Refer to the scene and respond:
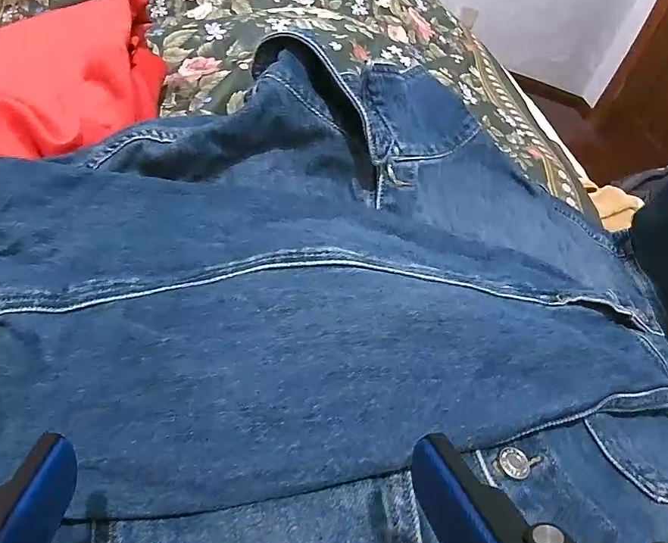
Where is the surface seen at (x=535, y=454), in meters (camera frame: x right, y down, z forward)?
(0.089, 0.074, 0.173)

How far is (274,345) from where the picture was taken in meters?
0.183

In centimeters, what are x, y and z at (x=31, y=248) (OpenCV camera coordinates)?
(-15.6, -1.5, 20.5)

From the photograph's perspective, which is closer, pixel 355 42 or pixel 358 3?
pixel 355 42

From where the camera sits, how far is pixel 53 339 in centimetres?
17.5

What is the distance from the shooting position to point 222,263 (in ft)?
0.720

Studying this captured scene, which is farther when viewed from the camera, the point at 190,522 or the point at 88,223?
the point at 88,223

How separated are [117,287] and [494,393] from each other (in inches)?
7.07

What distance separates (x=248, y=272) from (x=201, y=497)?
106 mm

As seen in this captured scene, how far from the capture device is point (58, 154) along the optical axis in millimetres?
252

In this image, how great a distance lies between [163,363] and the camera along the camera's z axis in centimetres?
17.0

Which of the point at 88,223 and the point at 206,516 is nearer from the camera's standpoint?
the point at 206,516

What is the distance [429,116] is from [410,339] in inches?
8.23

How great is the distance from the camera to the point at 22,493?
2.74 inches

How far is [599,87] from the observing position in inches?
76.97

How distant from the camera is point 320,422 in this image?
6.44 inches

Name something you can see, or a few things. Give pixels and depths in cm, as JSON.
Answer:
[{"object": "blue denim jacket", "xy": [317, 319], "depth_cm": 19.6}, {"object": "folded red garment", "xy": [0, 106], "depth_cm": 23.7}]

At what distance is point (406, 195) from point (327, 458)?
0.654 ft
